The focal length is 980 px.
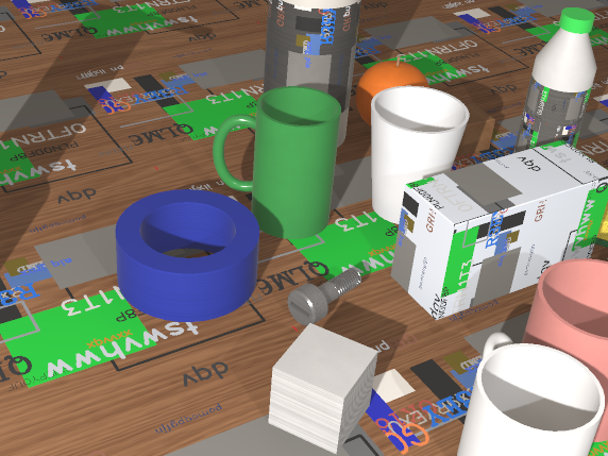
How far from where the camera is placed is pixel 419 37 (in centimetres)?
122.7

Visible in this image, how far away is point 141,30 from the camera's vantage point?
3.886ft

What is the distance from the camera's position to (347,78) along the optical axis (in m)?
0.95

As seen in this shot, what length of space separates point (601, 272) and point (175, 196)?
1.127 feet

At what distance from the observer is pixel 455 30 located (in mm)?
1254

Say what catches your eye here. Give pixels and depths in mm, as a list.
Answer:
- block (322, 387): 641 mm
- bolt (318, 299): 755 mm
- mug (535, 402): 678 mm

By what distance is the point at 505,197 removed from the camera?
2.521 feet

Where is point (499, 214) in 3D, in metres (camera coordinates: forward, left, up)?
(0.753, -0.149, 0.011)

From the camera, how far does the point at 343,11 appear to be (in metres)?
0.90

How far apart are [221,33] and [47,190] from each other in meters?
0.39

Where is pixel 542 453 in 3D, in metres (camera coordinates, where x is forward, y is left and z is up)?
(0.598, -0.145, -0.137)

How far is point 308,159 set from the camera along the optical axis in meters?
0.81

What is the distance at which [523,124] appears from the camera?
964mm
